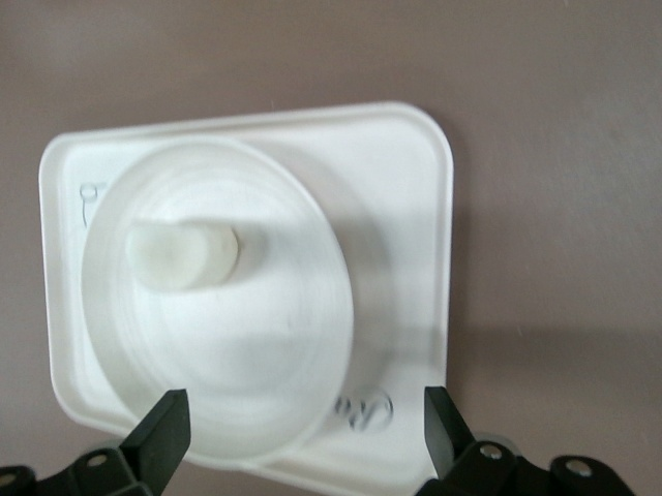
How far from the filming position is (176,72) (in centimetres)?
26.4

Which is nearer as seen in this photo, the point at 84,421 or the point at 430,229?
the point at 430,229

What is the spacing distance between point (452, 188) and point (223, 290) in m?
0.154

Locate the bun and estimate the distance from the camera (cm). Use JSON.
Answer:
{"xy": [184, 255], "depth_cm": 22.3}

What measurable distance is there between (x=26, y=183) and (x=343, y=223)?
284 millimetres

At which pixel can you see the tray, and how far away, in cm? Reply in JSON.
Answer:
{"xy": [403, 207], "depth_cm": 21.0}

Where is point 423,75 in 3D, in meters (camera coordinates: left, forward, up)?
(-0.047, 0.208, 0.091)

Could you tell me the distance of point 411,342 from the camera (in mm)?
217

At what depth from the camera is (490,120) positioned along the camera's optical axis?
19.8 cm

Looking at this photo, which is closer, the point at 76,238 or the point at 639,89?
the point at 639,89

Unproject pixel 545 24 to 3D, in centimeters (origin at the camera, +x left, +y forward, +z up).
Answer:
(-9.9, 18.6, 10.6)

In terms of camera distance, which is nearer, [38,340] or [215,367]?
[215,367]

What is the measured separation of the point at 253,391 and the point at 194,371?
4.8 centimetres

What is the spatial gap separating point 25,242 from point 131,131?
0.152 meters

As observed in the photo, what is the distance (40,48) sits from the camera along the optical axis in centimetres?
30.9

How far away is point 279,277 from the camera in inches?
9.54

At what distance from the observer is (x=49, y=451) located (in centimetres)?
34.6

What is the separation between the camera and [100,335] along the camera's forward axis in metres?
0.306

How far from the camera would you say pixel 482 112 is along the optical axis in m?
0.199
